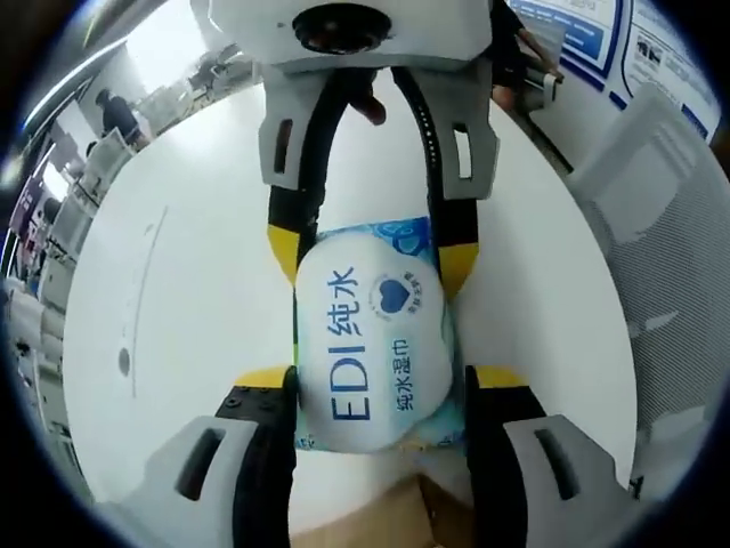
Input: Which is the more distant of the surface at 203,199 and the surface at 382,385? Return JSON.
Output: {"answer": "surface at 203,199"}
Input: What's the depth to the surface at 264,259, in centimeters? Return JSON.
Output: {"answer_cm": 20.7}
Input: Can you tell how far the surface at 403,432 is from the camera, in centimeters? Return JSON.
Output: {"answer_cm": 8.9}
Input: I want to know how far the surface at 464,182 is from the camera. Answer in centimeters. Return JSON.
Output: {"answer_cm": 9.4}
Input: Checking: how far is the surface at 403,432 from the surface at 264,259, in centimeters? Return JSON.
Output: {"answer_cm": 18.3}
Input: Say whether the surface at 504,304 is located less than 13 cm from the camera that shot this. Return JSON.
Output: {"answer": false}
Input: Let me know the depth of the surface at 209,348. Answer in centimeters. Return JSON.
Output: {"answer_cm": 17.2}
